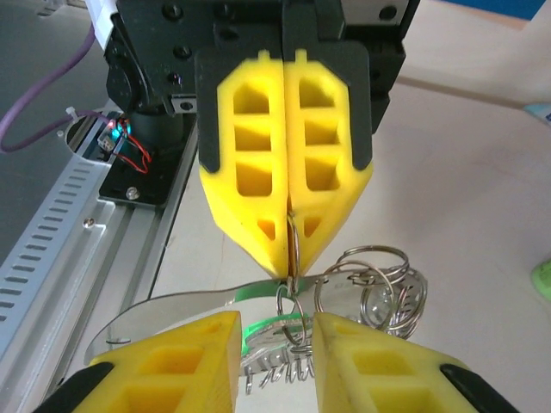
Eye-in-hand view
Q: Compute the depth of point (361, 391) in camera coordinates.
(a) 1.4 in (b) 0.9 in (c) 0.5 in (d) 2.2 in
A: (d) 2.2 in
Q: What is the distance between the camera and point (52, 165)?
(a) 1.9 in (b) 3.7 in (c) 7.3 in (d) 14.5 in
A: (d) 14.5 in
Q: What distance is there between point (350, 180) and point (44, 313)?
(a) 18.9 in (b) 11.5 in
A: (b) 11.5 in
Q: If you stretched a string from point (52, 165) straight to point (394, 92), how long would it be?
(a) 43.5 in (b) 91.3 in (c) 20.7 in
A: (c) 20.7 in
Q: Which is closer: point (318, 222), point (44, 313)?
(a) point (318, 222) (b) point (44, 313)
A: (a) point (318, 222)
